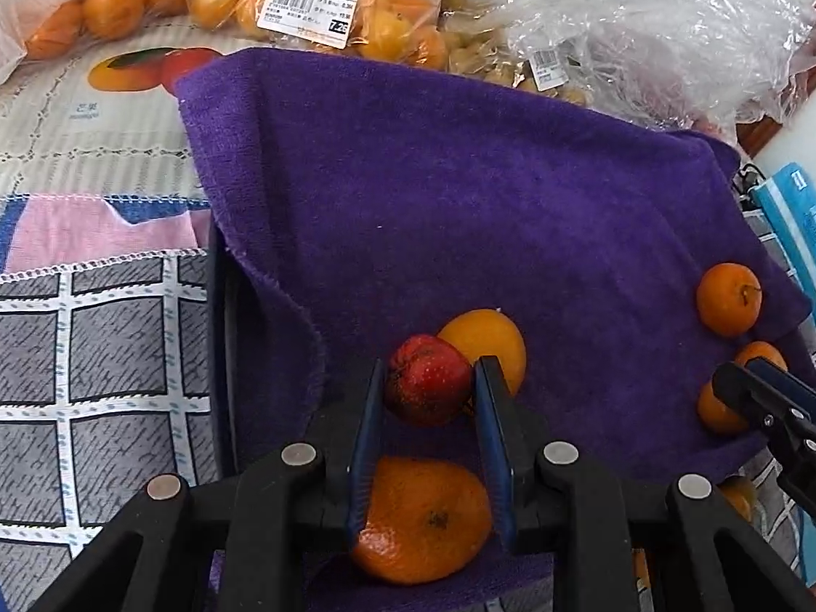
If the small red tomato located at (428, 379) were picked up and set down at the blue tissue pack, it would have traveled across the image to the right.
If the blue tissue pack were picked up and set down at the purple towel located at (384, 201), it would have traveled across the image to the left.
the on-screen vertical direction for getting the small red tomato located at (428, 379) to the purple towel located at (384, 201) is up
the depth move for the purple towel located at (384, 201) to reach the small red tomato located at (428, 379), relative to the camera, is closer
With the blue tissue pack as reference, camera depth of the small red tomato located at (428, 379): closer.
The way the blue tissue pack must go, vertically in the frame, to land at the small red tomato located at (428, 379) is down.
